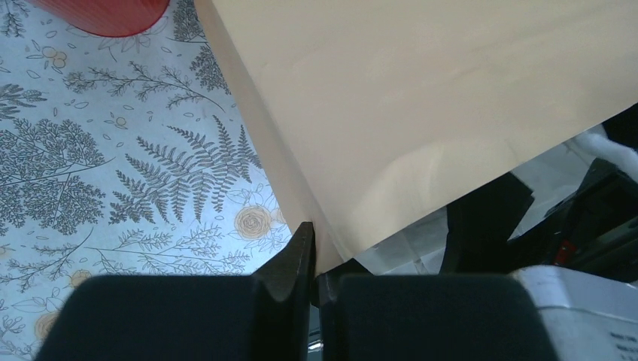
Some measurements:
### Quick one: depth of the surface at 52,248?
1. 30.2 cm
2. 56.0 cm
1

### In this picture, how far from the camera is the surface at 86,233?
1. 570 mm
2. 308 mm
2

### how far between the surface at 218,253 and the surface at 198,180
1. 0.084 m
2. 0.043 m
1

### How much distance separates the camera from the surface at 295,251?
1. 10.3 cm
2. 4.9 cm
1

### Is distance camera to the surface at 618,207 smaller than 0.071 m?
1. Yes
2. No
2

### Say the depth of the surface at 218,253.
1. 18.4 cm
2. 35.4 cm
2

